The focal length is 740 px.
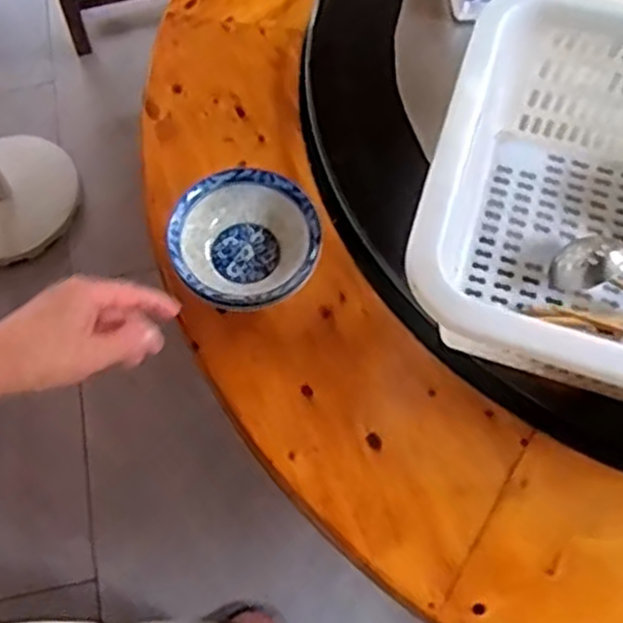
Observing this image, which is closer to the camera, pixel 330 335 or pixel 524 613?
pixel 524 613

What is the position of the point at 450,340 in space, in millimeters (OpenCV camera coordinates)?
(131, 25, 730)

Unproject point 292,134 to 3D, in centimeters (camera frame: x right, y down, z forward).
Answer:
(-2.4, -21.8, 89.0)

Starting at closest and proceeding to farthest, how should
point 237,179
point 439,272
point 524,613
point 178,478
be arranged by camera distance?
point 439,272 → point 524,613 → point 237,179 → point 178,478

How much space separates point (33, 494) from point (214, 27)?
109.1cm

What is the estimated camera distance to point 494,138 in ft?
2.74

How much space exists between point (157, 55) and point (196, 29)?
0.220 feet

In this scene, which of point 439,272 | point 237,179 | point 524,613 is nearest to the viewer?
point 439,272

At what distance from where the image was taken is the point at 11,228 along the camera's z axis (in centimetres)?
163.7

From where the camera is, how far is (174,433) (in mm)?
1596

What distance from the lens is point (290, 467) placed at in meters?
0.72

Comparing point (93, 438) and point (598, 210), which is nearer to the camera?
point (598, 210)

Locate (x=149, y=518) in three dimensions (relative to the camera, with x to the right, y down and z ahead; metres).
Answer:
(-0.341, 0.424, 1.553)

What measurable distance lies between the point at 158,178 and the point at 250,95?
0.17 metres

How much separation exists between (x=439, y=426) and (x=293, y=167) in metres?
0.35

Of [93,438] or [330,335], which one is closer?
[330,335]

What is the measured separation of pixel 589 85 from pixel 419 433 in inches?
15.30

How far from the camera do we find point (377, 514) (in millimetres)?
709

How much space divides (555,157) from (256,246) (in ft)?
1.13

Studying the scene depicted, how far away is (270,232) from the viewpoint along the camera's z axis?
792 millimetres

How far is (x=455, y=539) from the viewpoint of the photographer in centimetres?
70.6

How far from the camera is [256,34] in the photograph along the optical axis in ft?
3.12

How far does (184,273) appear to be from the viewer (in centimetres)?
73.0
